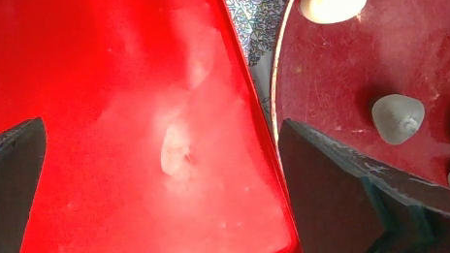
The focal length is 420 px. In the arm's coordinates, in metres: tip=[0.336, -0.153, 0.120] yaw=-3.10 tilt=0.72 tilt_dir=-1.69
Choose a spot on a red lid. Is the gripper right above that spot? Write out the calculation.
Red lid: pixel (77, 65)
Where the gripper would land: (141, 80)
Offset right in the image ≈ -0.038 m
Offset up in the image ≈ 0.010 m
Image right, in the arm's axes = (cos(yaw), sin(yaw)) = (cos(-3.10), sin(-3.10)) = (-0.999, -0.042)
Image up, in the arm's axes = (-sin(yaw), cos(yaw)) = (0.042, -0.999)
Move = offset right × image right + offset up × image up = -0.038 × (-0.999, -0.042) + 0.010 × (0.042, -0.999) = (0.038, -0.008) m
New position = tip + move = (0.336, -0.153) + (0.038, -0.008) = (0.374, -0.161) m
Distance to move = √(0.038² + (-0.008)²) = 0.039 m
Lined up (within 0.02 m)? 0.039 ≥ 0.02, so no
